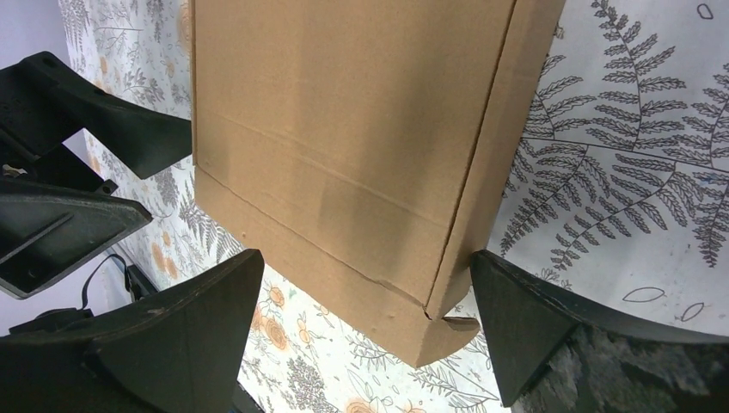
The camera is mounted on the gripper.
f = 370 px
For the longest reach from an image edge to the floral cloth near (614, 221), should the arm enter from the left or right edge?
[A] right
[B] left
B
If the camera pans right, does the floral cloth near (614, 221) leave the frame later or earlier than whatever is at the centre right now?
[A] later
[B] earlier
A
